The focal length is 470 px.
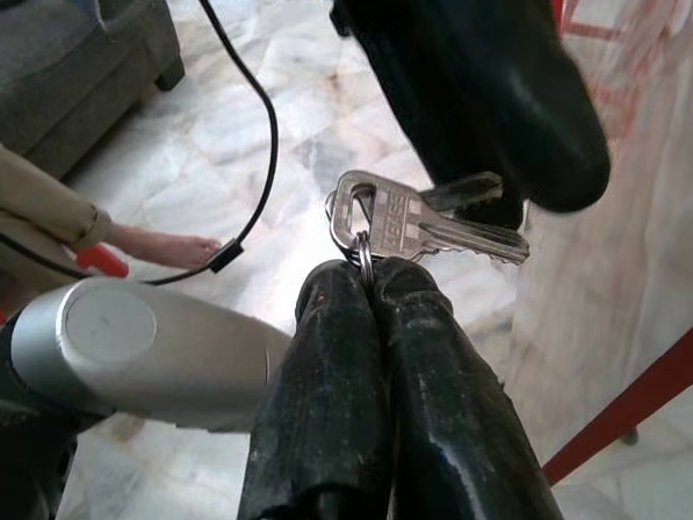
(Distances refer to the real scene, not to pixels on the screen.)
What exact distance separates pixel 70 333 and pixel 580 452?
32.0cm

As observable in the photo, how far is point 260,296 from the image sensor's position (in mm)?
1065

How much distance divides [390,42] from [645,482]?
0.913 metres

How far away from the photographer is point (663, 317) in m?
0.201

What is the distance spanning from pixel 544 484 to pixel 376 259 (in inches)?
2.05

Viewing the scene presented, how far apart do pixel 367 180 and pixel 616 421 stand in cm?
21.7

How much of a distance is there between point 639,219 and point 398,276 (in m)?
0.249

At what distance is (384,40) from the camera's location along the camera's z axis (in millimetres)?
129

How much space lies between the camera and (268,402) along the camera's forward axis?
6.2 cm

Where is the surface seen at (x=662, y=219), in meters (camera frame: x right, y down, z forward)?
(0.159, -0.020, 0.228)

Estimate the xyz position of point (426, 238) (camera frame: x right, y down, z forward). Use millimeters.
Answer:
(20, -5, 114)

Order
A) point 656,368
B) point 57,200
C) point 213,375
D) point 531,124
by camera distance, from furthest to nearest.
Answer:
1. point 57,200
2. point 213,375
3. point 656,368
4. point 531,124

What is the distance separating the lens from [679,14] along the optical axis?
0.879 ft

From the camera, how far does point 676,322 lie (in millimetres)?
186

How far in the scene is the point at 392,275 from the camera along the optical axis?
0.085 m

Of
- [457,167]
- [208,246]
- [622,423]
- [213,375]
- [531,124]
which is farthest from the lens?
[208,246]

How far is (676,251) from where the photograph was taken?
0.658 ft

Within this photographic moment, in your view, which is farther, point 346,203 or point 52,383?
point 52,383

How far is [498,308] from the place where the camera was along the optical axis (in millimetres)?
963

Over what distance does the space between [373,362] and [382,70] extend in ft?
0.329

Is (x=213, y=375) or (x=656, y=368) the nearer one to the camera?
(x=656, y=368)

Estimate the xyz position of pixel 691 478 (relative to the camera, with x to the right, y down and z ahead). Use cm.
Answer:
(57.8, 36.6, 76.0)

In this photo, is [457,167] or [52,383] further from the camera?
[52,383]
